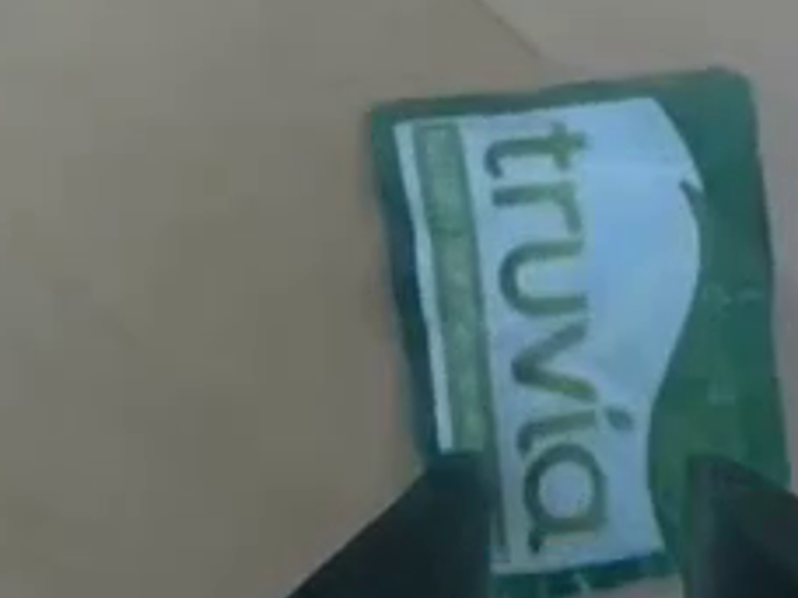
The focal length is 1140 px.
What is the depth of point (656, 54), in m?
0.108
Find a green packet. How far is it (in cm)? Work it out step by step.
Position in the image: (572, 194)
Endpoints: (558, 89), (619, 582)
Size in the image = sqrt((619 - 558)^2 + (582 - 89)^2) = 497 px
True size ≈ 4.7 cm
Distance = focal length * true size / size in the image = 1140 * 4.7 / 497 = 10.8 cm
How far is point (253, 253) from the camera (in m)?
0.106
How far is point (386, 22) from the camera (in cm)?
10.5
